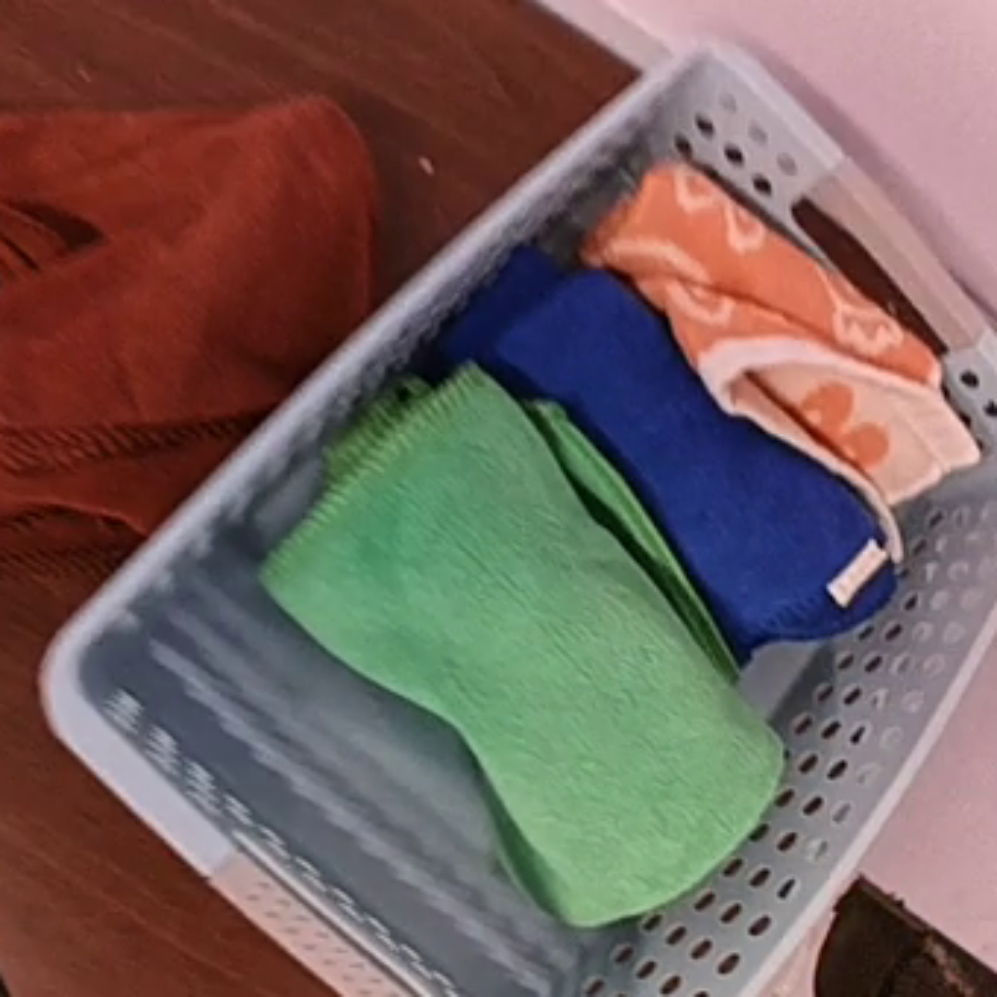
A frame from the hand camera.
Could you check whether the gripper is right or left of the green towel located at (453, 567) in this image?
left
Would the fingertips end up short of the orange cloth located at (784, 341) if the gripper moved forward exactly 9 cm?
yes
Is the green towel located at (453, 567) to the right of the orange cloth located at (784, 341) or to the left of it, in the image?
left
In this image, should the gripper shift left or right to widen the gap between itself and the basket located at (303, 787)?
right
